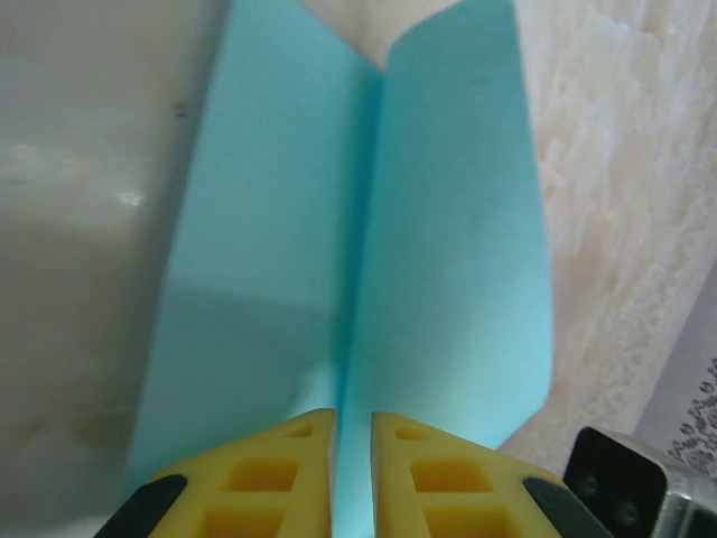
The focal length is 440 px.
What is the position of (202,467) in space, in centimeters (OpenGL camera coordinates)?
(-2.3, -3.0, -6.7)

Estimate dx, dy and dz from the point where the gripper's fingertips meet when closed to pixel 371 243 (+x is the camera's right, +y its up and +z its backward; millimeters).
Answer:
(4, 41, -2)

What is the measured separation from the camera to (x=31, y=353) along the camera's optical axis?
6.3cm

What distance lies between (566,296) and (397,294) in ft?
0.487

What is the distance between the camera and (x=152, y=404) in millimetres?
78

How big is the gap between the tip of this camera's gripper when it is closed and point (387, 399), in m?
0.010

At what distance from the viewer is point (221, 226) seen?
7.6 centimetres

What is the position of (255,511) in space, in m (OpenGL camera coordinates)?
(-0.013, -0.032, -0.059)

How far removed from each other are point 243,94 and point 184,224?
2.3cm

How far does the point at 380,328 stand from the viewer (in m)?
0.095

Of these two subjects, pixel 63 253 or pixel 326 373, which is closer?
pixel 63 253

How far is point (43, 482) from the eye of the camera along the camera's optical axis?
7.0cm

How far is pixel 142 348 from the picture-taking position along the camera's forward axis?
7.4cm

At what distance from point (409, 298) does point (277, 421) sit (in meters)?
0.041

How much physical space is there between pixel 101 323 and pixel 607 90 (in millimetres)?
183

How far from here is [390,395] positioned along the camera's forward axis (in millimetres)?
96

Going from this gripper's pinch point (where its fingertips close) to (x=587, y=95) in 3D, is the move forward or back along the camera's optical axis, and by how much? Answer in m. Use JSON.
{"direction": "forward", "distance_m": 0.061}

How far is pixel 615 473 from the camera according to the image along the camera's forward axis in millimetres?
157

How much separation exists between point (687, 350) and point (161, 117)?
694mm

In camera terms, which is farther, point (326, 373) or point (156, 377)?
point (326, 373)

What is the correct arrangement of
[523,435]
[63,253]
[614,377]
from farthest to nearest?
[614,377] > [523,435] > [63,253]

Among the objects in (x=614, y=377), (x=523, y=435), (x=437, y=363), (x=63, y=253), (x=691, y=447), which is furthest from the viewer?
(x=691, y=447)

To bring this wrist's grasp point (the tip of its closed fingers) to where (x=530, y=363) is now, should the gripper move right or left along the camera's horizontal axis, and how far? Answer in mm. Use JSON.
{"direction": "right", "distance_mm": 38}

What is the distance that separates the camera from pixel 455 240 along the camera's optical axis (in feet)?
0.277

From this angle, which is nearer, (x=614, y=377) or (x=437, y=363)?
(x=437, y=363)

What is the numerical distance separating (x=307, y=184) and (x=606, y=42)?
0.133m

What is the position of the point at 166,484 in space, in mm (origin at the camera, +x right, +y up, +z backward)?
(-26, -30, -62)
